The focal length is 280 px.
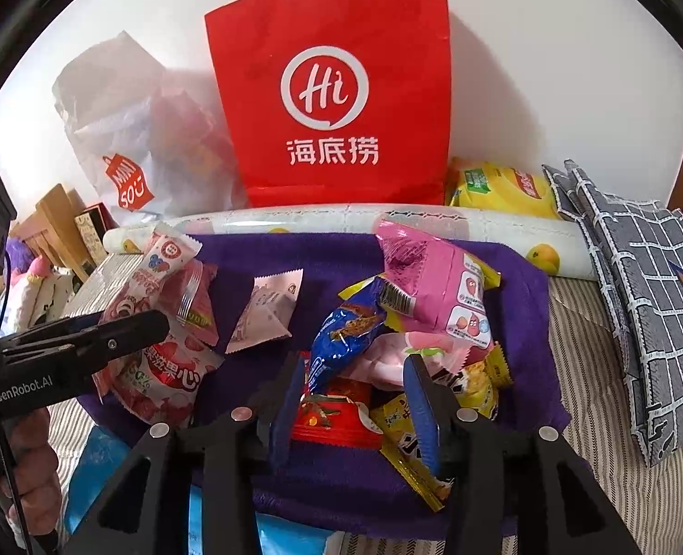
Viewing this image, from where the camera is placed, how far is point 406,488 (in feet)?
0.388

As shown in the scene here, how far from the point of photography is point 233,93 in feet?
0.753

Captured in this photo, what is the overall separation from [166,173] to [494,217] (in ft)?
1.177

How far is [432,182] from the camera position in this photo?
25.1 centimetres

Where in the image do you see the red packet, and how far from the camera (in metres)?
(335, 413), 0.132 metres

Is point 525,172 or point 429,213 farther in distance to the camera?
point 525,172

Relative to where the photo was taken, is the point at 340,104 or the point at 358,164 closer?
the point at 340,104

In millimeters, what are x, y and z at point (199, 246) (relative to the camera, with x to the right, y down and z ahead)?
(-101, -23, 182)

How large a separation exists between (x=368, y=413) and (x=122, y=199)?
1.371 ft

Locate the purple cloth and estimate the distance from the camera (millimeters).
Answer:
(330, 262), 244 millimeters

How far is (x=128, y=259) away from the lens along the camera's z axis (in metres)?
0.335

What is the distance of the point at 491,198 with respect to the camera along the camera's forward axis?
0.255 m

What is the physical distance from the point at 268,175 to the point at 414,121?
16.6cm

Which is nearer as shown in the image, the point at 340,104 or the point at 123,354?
the point at 123,354

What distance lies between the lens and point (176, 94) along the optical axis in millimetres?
250

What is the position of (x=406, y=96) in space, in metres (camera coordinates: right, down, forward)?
(0.052, -0.154, 0.199)

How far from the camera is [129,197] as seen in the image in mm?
300

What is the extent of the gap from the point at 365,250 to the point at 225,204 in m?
0.213

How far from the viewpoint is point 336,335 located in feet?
0.461
